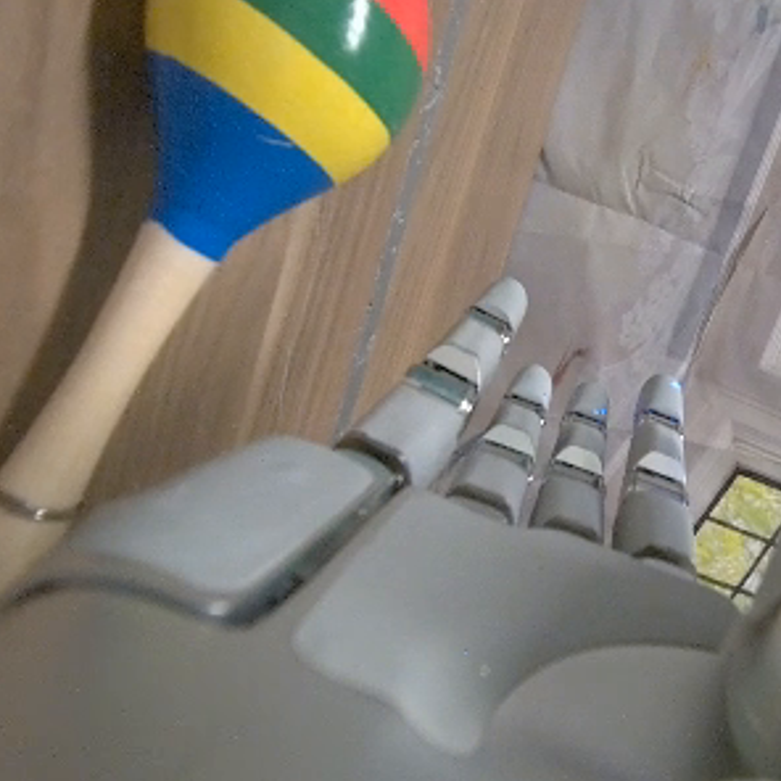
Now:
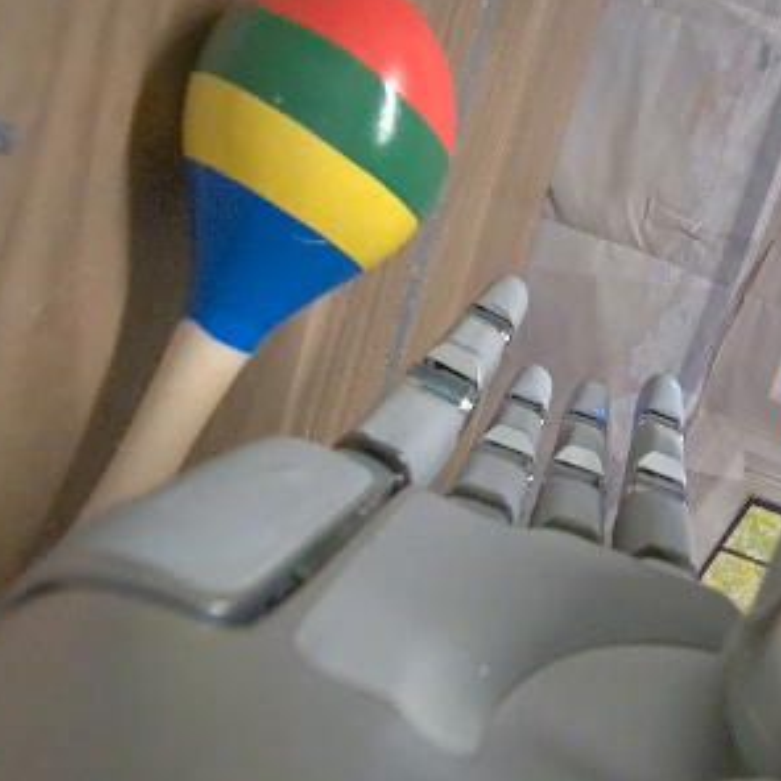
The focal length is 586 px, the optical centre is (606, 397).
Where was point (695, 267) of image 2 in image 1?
[687, 233]
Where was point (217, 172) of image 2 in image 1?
[180, 64]
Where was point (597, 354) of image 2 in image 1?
[588, 320]
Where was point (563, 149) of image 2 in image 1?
[556, 109]
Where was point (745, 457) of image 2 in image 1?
[733, 427]
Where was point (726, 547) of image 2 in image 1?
[712, 516]
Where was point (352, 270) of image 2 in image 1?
[322, 181]
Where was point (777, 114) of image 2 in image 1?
[773, 79]
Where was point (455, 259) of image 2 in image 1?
[441, 210]
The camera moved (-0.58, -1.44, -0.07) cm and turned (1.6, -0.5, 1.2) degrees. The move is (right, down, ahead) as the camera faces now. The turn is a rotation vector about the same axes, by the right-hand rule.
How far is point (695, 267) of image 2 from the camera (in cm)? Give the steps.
Same point in image 1: (687, 233)
Lens distortion: small, but non-square pixels can throw off triangulation
Depth ≈ 54.8 cm
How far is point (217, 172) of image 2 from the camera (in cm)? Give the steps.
Same point in image 1: (180, 64)
Lens distortion: small, but non-square pixels can throw off triangulation
Depth ≈ 12.6 cm
